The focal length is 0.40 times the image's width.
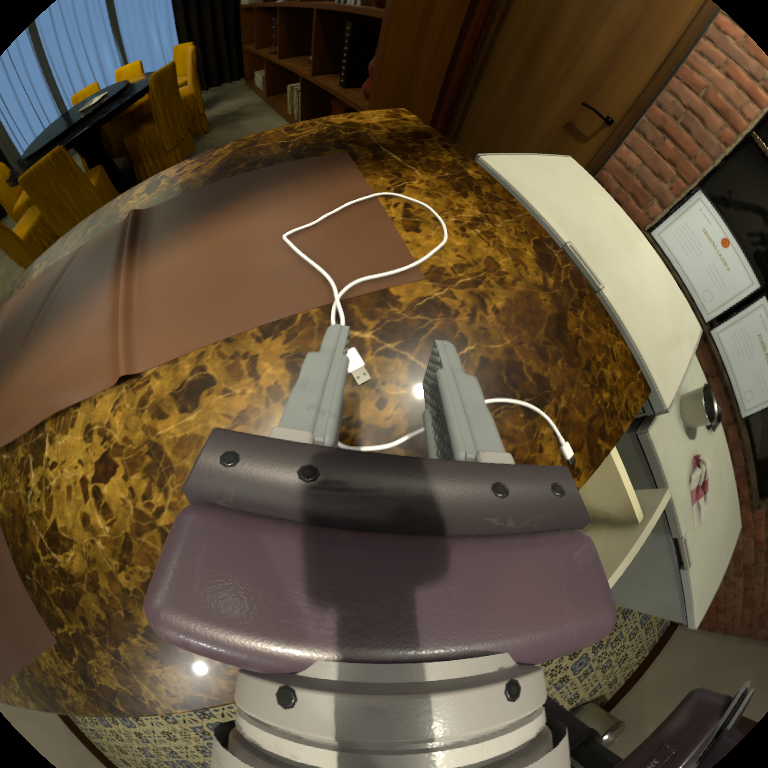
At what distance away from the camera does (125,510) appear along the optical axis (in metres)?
0.186

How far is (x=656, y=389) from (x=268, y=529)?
831mm

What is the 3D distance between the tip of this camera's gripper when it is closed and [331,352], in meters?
0.041

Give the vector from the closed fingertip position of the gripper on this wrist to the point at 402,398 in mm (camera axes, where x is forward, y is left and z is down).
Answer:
(103, -14, 26)

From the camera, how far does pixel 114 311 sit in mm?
228

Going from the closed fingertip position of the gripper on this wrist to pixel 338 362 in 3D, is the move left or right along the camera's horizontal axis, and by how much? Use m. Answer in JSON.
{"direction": "left", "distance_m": 0.019}

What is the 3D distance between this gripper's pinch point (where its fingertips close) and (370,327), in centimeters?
12.4

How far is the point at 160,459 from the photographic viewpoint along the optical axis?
0.207 m

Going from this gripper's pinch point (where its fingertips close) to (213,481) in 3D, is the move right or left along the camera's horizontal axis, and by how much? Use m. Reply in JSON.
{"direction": "left", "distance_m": 0.037}

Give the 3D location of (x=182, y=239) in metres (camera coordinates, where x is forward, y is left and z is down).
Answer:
(0.268, 0.231, -0.166)

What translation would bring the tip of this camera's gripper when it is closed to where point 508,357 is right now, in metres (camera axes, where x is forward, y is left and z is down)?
(0.132, -0.122, -0.013)

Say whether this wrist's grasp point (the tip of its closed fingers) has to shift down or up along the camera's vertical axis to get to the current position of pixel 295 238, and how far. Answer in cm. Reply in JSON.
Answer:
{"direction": "up", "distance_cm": 14.0}

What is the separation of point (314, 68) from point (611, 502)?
236.2 centimetres

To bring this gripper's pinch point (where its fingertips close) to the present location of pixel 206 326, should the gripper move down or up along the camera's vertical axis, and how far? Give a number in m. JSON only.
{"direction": "up", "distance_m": 0.039}

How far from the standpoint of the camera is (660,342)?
0.566m

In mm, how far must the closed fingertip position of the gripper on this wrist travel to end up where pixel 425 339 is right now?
131

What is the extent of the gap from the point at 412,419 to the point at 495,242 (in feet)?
0.811

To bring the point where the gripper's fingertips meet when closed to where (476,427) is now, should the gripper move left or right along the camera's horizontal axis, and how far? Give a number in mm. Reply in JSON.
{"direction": "right", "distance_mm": 28}

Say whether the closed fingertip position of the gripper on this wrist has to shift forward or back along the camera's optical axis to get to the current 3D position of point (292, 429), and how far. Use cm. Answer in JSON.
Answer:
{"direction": "back", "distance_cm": 7.3}

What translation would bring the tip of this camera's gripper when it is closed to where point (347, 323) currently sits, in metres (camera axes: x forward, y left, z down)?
(0.115, 0.035, -0.040)
